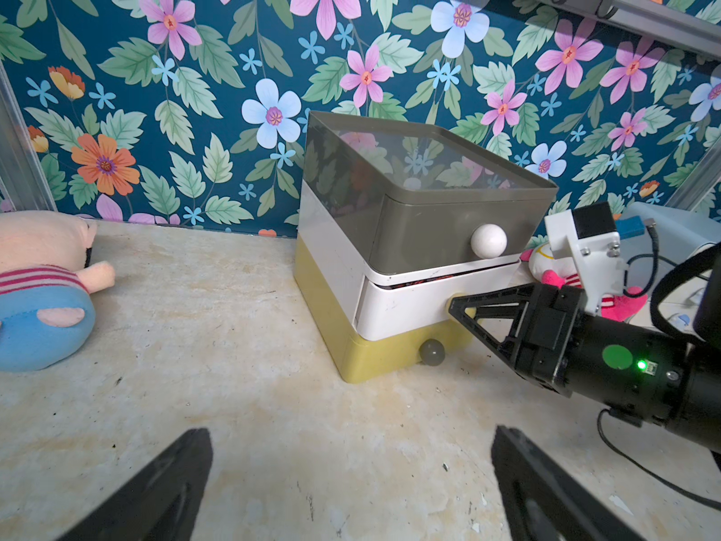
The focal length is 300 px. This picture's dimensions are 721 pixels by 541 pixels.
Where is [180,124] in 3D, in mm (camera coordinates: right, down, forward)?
(-268, -203, 447)

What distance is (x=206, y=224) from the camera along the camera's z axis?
0.53 metres

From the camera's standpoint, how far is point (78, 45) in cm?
38.1

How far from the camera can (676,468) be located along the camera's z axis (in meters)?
0.34

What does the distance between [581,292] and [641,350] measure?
0.05m

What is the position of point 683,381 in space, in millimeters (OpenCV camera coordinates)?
(185, 60, 175)

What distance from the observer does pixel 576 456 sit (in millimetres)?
328

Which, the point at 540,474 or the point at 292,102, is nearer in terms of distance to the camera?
the point at 540,474

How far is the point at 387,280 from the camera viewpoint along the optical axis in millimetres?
255

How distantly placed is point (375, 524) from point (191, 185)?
500 millimetres

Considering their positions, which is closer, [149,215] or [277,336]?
[277,336]

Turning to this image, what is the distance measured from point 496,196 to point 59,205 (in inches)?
25.13

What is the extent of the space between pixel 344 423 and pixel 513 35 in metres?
0.56

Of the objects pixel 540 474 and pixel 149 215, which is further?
pixel 149 215

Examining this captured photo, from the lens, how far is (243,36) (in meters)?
0.41

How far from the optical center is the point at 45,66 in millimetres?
387

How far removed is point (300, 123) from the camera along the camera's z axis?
475 mm

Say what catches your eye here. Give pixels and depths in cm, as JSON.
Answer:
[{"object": "white drawer", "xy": [407, 304], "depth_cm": 28.1}]
